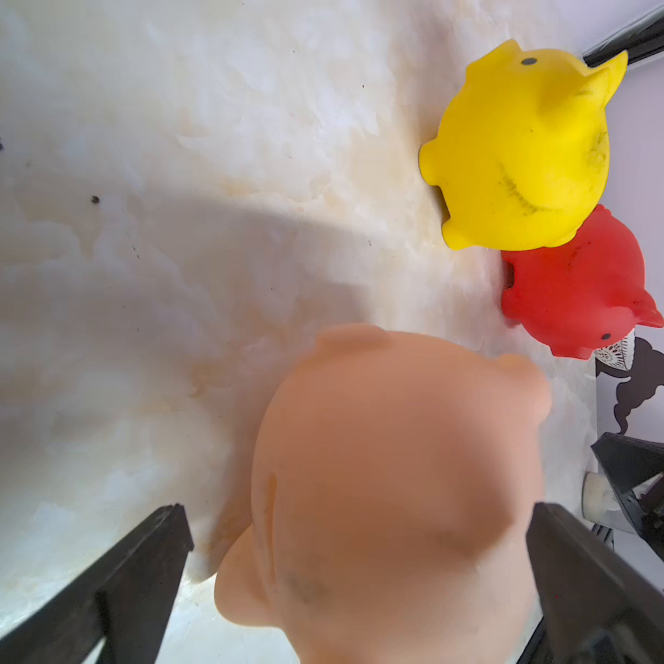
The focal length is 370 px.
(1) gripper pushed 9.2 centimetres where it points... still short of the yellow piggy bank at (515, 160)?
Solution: yes
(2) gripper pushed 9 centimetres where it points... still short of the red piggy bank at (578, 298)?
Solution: yes
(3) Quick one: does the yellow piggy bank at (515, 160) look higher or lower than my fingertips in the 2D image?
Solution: higher
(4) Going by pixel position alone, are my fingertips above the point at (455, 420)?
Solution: no
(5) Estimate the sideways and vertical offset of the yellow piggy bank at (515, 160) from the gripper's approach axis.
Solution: right: 3.5 inches / up: 2.7 inches
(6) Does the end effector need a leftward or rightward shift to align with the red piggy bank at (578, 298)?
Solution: right
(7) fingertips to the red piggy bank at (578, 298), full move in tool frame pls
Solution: right: 7.1 inches / down: 1.3 inches / forward: 8.4 inches
